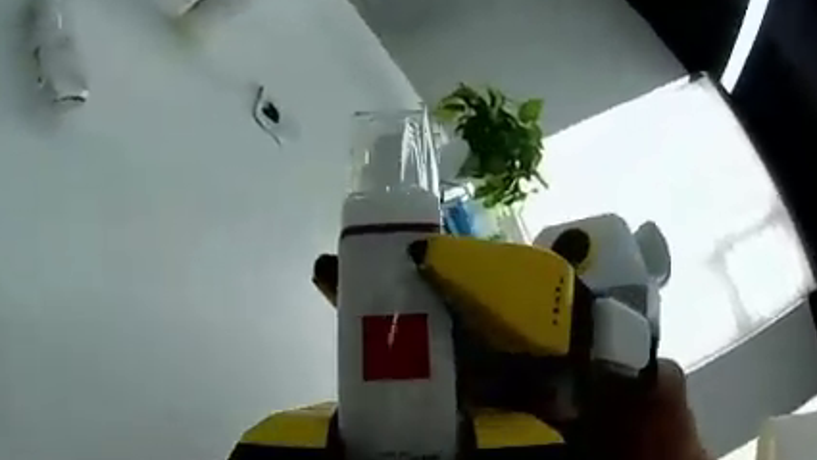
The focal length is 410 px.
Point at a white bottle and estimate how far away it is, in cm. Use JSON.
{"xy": [398, 420], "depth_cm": 8.3}
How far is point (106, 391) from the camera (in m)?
0.138
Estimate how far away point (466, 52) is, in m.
2.853
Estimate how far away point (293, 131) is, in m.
0.436
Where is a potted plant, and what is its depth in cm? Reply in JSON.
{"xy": [500, 127], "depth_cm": 110.7}
